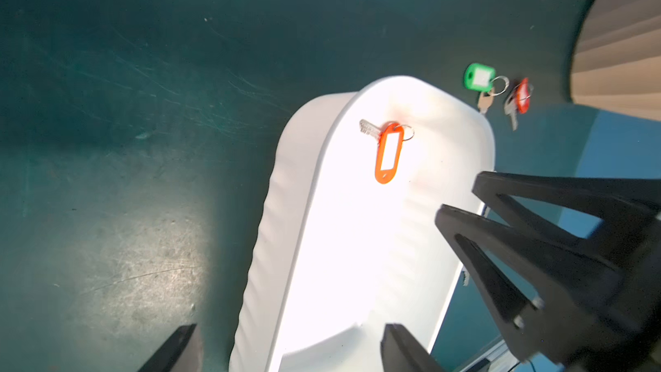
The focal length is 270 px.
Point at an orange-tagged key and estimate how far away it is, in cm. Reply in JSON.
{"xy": [391, 141], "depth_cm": 22.1}
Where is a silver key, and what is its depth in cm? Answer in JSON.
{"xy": [511, 108], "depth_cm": 31.8}
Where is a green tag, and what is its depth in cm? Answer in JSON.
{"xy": [478, 79], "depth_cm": 26.2}
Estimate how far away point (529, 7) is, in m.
0.282
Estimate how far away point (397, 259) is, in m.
0.262
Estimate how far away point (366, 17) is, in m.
0.187
